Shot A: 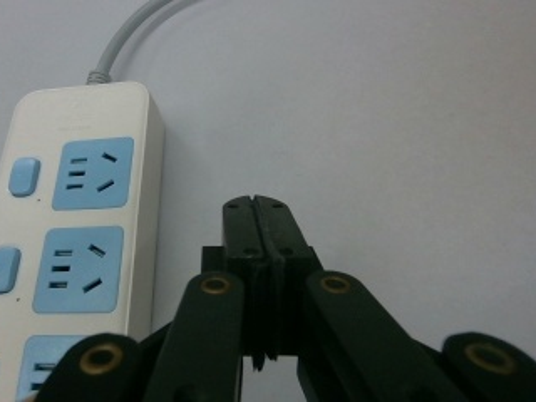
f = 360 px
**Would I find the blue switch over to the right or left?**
left

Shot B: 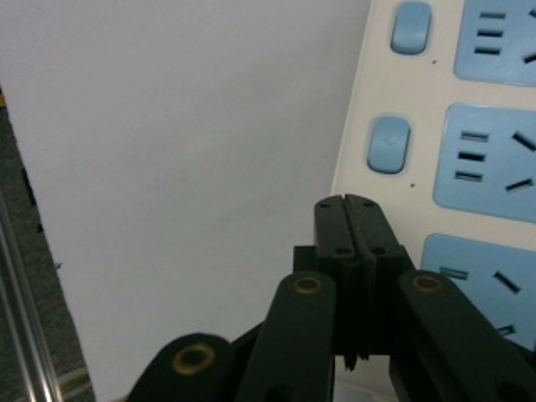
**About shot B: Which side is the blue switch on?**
right

